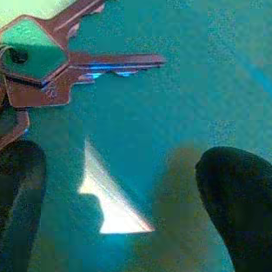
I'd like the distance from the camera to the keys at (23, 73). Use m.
around 0.110 meters

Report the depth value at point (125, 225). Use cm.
around 11.0 centimeters

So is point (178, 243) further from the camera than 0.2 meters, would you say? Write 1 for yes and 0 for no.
0

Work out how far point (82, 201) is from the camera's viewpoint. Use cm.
around 10.9 centimeters

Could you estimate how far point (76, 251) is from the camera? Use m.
around 0.106 meters

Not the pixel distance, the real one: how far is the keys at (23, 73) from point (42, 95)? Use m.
around 0.010 meters

